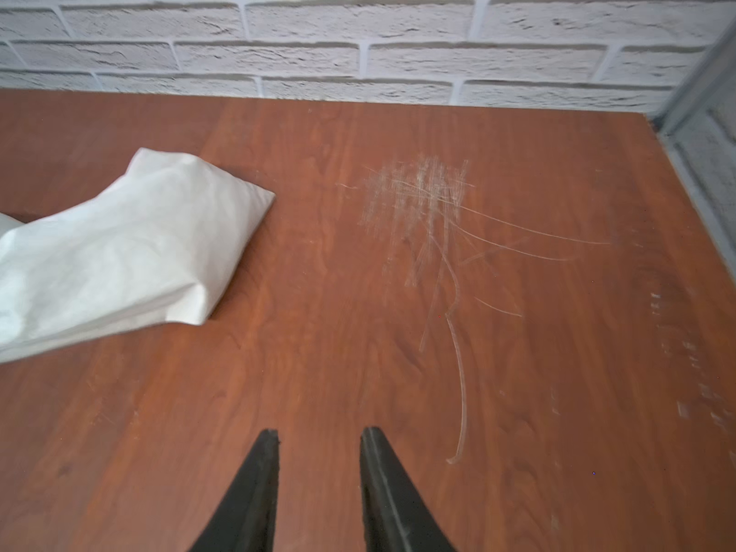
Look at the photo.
Prompt: Sideways distance, fingertips to the soil bag @ x=111, y=258? Reply in plain English.
Response: With respect to the gripper tips, the lateral displacement of the soil bag @ x=111, y=258 is 194 millimetres left.

Prompt: Along the gripper's pointing direction, would the soil bag @ x=111, y=258 lie beyond a 80 millimetres advance? Answer yes or no.
Response: Yes.

